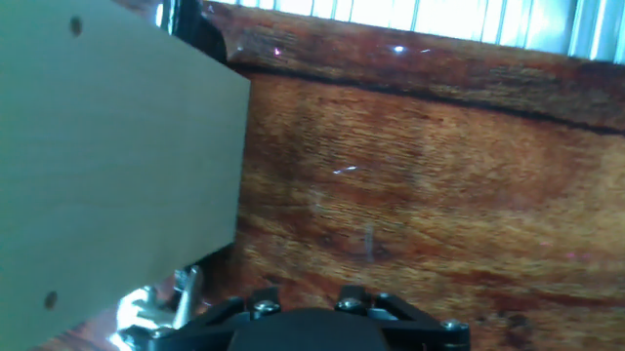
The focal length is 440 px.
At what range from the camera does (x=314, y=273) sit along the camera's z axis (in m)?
0.446

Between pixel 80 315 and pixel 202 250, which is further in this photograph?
pixel 202 250

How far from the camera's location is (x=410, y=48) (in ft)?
1.392

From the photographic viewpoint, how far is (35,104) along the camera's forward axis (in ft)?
0.601

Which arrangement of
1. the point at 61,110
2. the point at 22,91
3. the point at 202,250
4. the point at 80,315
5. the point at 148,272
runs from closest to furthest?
the point at 22,91 → the point at 61,110 → the point at 80,315 → the point at 148,272 → the point at 202,250

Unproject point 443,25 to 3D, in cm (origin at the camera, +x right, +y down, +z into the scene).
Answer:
(12.2, -13.8, 41.9)

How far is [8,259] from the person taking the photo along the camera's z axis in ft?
0.588

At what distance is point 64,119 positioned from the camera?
0.659 feet

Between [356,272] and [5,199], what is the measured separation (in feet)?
1.060

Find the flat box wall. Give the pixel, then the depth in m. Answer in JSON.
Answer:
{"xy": [107, 155], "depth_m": 0.235}

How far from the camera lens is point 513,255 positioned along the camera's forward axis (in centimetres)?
41.2

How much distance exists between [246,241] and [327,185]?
103 mm

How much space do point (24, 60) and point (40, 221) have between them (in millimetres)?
69

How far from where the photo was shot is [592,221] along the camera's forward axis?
1.311 feet

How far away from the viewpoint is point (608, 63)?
395 millimetres

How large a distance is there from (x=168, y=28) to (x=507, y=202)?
0.327 m

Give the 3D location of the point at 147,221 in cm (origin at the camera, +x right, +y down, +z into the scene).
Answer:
(-10.8, 3.3, 28.5)

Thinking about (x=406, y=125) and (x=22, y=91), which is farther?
(x=406, y=125)
